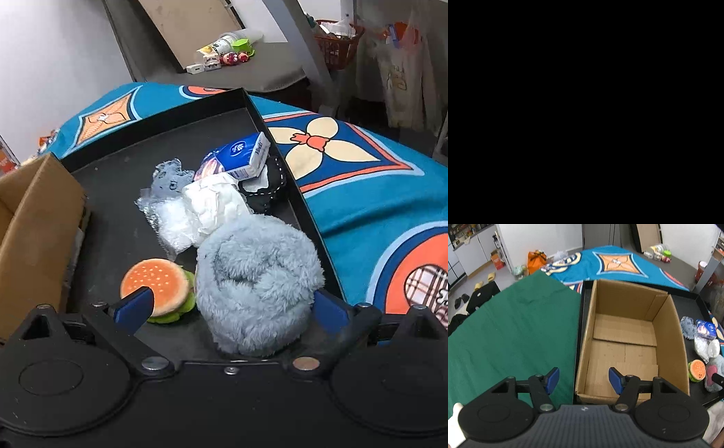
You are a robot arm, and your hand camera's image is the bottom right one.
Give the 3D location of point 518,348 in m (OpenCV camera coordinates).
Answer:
(-0.155, 0.022, 0.273)

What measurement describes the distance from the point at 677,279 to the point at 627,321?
1.428 feet

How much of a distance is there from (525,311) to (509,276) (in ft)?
4.260

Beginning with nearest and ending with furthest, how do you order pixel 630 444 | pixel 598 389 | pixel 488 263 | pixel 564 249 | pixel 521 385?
pixel 630 444, pixel 521 385, pixel 598 389, pixel 564 249, pixel 488 263

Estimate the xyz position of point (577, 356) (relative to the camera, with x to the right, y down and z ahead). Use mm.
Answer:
(-13, 33, 237)

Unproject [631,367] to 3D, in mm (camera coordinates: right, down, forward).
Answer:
(89, 54, 225)

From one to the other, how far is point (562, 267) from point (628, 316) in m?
0.316

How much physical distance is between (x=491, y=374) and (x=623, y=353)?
0.304 meters

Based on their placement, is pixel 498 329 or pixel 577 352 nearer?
pixel 577 352

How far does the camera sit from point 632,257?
1.437 feet

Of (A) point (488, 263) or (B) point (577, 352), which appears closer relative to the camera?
(B) point (577, 352)

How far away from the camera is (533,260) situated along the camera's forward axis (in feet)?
3.219

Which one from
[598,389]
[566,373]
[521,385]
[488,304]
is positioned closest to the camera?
[521,385]

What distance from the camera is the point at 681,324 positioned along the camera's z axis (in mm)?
264

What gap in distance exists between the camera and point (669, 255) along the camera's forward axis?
0.512m

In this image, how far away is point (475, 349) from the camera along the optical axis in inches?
10.81

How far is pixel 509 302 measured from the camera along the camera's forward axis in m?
0.352

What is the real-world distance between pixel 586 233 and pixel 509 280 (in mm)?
1059

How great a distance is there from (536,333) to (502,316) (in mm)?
150

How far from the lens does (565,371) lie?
243 millimetres

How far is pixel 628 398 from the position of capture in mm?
66

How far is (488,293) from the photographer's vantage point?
29.34 inches

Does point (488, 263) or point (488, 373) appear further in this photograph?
point (488, 263)
